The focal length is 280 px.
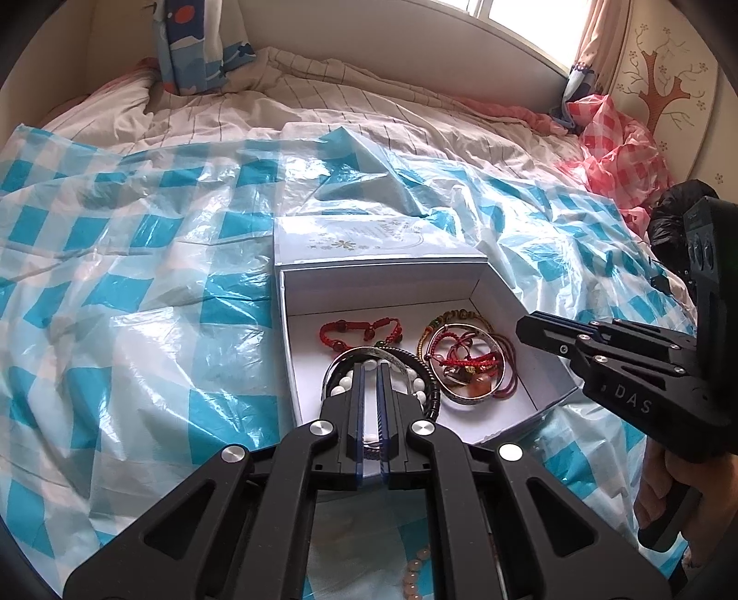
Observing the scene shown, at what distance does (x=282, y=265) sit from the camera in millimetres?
189

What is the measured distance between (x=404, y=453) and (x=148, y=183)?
41.6cm

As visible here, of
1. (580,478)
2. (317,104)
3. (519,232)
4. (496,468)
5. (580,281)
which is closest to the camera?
(496,468)

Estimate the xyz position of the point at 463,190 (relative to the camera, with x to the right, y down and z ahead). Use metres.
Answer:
(0.141, -0.159, 0.375)

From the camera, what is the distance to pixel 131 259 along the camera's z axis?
0.210 metres

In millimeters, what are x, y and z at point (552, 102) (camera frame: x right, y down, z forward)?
(850, -909, 851)

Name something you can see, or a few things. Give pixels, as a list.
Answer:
- red cord bracelets [466, 360]

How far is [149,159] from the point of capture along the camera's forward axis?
30.7 cm

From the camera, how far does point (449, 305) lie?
253 mm

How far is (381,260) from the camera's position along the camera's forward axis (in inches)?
8.31

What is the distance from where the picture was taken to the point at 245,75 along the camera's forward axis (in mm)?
565

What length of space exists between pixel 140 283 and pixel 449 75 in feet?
3.577

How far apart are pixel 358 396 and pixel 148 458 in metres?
0.124

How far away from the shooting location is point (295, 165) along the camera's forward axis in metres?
0.356

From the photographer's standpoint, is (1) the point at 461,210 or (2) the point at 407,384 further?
(1) the point at 461,210

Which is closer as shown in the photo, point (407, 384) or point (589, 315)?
point (407, 384)

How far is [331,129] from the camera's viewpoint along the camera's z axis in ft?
1.352

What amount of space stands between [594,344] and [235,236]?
30.5 centimetres
